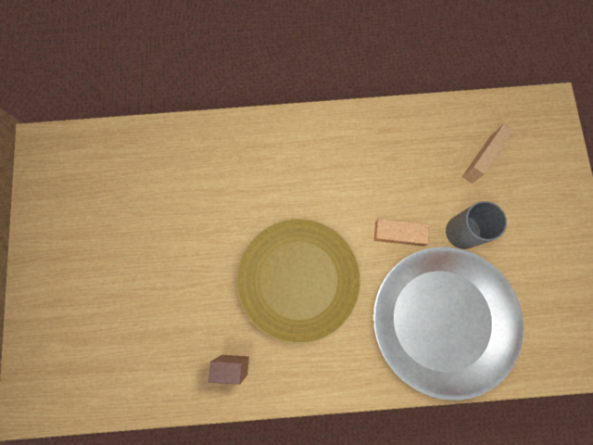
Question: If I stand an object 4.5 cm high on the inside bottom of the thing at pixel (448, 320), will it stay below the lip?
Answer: no

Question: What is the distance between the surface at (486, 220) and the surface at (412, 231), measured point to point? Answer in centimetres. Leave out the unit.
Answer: 13.0

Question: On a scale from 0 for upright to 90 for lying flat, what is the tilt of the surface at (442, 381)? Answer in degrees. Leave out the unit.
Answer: 59

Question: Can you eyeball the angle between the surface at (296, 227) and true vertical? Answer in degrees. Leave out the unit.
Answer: 59

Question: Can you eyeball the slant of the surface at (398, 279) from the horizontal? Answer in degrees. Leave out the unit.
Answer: 32

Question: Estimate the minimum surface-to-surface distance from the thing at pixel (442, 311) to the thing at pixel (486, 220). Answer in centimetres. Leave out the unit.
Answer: 0.8

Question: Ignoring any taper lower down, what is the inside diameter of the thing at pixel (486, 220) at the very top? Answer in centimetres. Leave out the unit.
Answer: 6.1

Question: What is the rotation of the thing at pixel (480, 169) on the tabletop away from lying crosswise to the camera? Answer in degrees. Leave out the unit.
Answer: 53

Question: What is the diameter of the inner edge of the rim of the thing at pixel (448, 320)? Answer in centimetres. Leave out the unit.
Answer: 25.1

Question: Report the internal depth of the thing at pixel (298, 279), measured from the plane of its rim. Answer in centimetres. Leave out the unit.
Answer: 2.2

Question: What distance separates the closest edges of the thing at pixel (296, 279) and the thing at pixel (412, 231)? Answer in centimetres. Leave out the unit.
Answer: 4.7

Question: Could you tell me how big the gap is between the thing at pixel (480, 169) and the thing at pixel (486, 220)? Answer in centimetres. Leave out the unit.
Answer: 6.3

